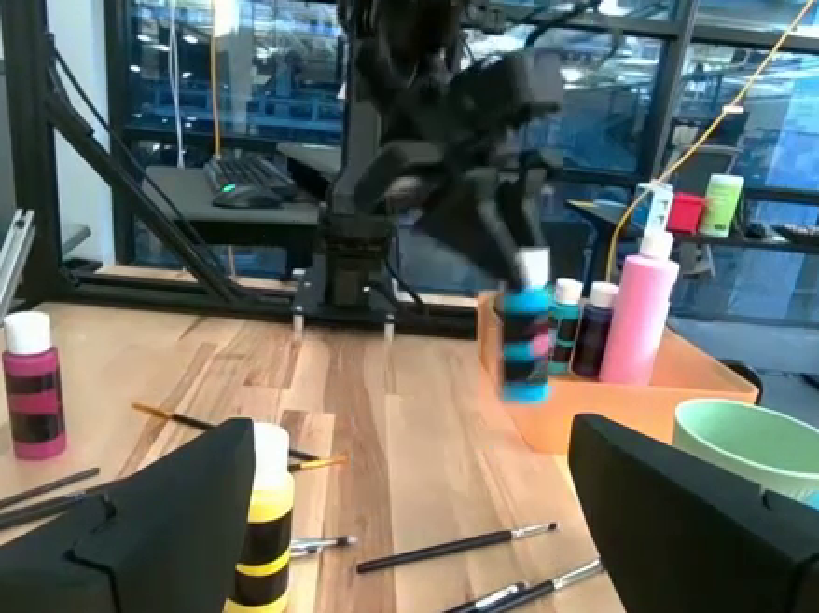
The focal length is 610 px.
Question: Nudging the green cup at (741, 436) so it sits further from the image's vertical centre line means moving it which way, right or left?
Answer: Right.

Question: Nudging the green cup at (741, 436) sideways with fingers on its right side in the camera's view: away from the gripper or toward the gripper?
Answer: Toward the gripper.

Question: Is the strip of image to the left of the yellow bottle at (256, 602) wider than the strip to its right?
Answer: No.

